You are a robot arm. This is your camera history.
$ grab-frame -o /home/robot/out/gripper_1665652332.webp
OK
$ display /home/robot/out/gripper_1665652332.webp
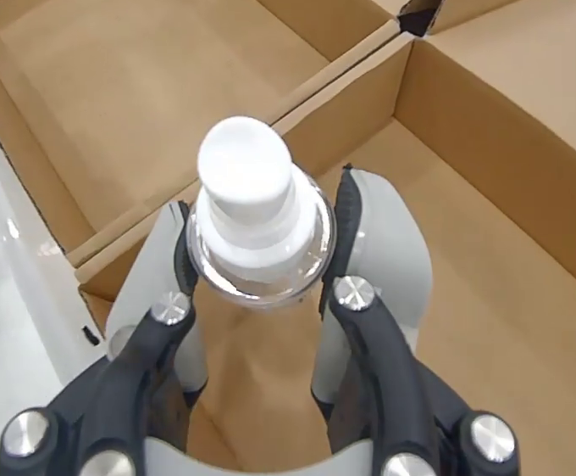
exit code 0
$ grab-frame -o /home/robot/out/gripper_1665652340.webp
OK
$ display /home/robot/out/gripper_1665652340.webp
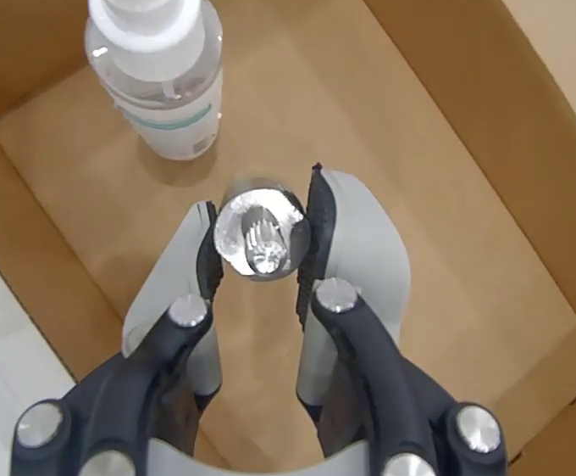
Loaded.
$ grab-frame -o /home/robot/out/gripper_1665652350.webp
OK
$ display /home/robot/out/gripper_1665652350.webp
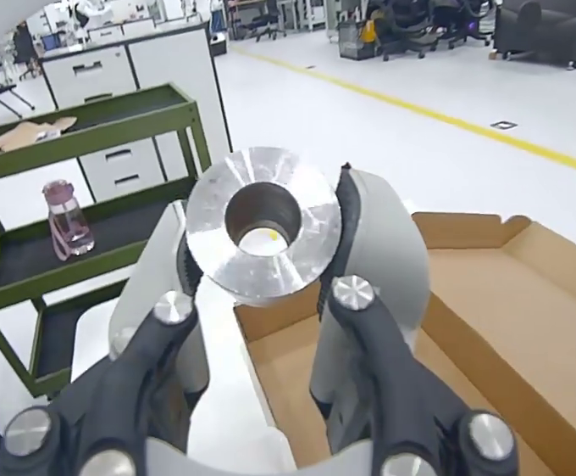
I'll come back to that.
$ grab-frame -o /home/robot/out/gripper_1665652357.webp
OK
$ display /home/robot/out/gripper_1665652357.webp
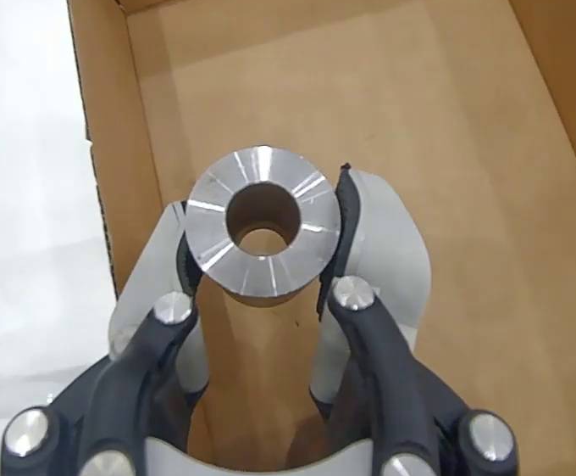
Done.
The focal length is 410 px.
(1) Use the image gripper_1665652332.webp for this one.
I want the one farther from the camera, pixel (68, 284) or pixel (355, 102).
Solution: pixel (355, 102)
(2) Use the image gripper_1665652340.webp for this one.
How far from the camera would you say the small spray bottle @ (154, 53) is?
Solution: ~9.2 cm
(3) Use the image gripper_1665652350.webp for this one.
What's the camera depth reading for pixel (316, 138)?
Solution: ~259.5 cm
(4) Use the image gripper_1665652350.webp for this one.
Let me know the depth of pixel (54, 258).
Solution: ~111.2 cm
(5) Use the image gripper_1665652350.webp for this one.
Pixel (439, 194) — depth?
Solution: ~181.5 cm
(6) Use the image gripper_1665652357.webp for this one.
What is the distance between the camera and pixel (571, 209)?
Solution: ~18.8 cm
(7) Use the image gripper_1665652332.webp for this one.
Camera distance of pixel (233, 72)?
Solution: ~28.7 cm
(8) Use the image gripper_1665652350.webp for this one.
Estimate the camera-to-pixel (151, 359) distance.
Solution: ~7.9 cm
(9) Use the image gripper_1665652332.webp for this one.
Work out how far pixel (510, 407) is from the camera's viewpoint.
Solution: ~21.1 cm
